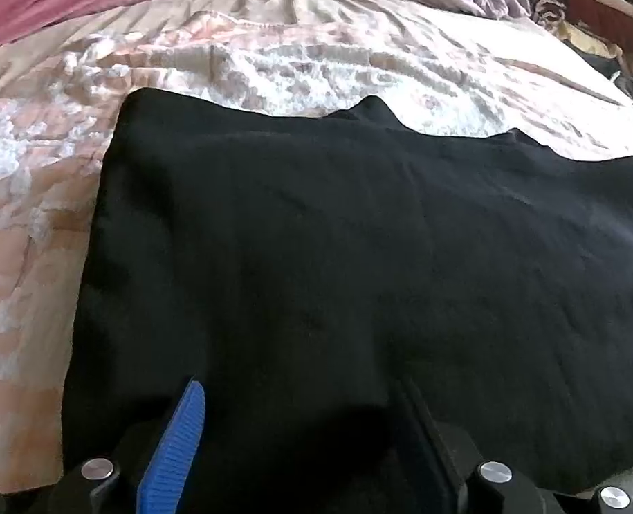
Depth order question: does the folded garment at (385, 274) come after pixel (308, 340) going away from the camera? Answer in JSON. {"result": true}
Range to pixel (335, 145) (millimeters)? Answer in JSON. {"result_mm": 223}
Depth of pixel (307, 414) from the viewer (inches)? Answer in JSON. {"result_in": 4.7}
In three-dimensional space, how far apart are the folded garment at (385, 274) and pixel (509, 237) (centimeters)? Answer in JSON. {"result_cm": 8.3}
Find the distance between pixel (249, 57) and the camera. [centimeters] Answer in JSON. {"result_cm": 35.0}
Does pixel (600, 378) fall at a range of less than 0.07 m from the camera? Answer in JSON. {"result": false}
